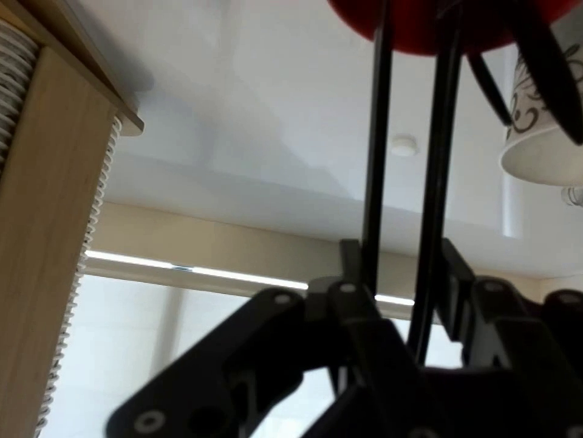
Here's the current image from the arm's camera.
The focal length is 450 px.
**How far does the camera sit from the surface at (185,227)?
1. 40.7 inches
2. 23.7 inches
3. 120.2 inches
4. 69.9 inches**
1

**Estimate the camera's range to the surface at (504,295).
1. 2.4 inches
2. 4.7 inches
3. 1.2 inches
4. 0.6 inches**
2

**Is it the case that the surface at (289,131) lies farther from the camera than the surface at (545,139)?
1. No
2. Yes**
2

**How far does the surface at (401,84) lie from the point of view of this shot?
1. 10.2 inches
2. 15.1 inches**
2

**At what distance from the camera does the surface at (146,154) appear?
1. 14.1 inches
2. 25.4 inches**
2

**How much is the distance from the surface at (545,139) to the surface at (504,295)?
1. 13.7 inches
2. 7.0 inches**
2

